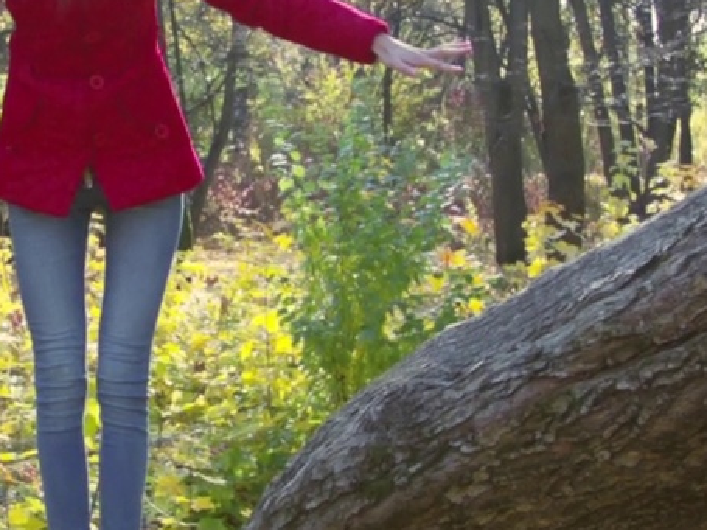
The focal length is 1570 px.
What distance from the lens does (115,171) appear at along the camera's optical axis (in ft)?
10.1

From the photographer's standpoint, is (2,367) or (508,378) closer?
(508,378)

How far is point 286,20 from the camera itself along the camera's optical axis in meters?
3.05

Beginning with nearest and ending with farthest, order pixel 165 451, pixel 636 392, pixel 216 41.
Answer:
1. pixel 636 392
2. pixel 165 451
3. pixel 216 41

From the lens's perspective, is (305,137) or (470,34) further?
(470,34)

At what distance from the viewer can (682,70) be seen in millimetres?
23497

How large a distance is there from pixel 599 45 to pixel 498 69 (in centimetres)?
1507

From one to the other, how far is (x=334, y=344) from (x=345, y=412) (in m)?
3.60

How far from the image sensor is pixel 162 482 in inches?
144

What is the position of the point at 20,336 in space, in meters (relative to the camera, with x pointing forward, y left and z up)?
(6.60, 1.42, -0.31)

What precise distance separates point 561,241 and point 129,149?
5.65 meters

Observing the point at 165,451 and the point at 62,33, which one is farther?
the point at 165,451

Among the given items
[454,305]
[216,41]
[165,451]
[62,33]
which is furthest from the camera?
[216,41]

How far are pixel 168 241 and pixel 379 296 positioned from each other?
318 cm

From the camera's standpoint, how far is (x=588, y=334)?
2361 mm

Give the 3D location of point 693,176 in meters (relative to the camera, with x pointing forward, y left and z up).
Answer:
(8.38, -1.73, 0.45)

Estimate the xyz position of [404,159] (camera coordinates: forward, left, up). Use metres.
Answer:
(6.58, -0.21, 0.44)

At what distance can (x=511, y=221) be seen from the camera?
56.6 feet

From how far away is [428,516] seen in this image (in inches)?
98.7

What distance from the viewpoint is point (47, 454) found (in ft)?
10.2

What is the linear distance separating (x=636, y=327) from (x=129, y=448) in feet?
3.87

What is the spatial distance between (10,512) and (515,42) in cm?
1518

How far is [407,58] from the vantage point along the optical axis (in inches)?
117
